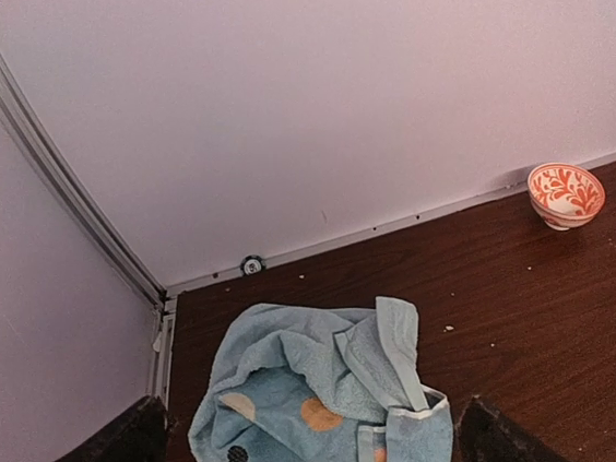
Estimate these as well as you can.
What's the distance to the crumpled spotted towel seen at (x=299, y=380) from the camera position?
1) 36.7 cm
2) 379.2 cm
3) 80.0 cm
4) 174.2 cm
1)
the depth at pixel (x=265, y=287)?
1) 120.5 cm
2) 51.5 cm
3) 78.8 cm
2)
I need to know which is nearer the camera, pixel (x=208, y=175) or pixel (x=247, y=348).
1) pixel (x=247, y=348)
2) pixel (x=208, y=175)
1)
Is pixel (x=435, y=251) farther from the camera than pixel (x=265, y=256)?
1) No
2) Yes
1)
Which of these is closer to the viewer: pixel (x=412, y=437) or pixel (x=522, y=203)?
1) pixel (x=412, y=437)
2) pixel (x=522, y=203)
1)
